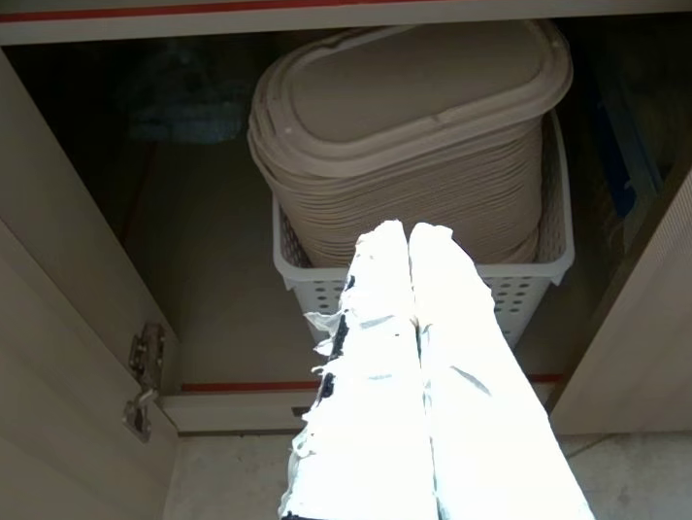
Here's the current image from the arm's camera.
the stacked beige lids seen at (411, 122) compared to the white basket seen at (517, 293), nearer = The stacked beige lids.
front-most of the surface at (217, 161), the surface at (231, 395) = The surface at (231, 395).
closer to camera (the surface at (506, 124) vs the surface at (224, 506)) = The surface at (506, 124).
range to the surface at (164, 358) = 64.6 centimeters.
